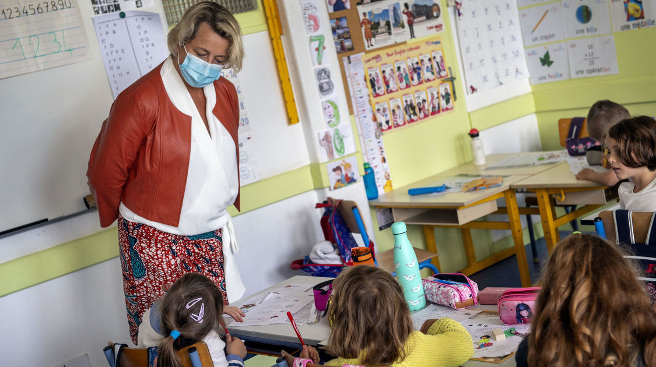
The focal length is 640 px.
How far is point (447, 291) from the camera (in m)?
1.955
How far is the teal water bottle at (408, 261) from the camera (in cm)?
198.5
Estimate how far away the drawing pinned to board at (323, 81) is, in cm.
360.7
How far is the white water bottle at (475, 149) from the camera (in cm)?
421.5
